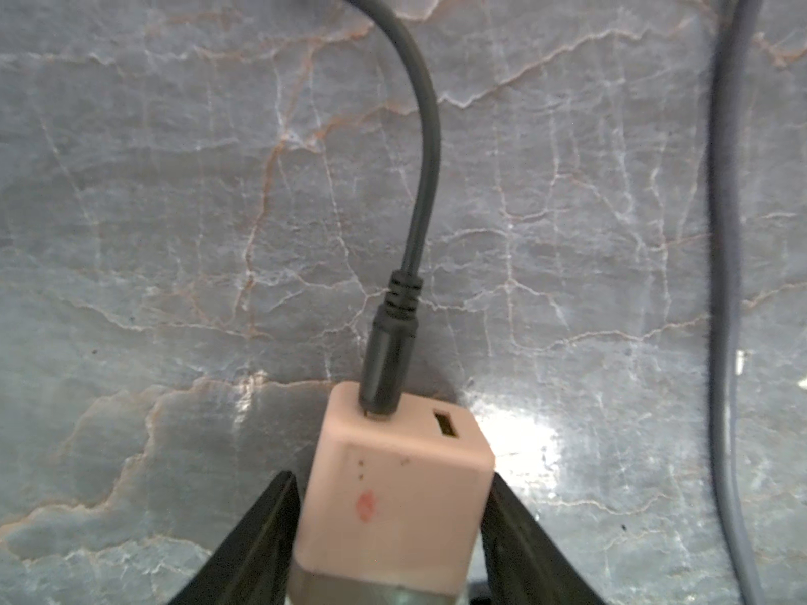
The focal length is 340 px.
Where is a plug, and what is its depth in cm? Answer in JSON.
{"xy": [400, 477], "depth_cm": 7.1}
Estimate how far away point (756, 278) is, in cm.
9.8
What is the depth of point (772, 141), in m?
0.092
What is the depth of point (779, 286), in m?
0.098
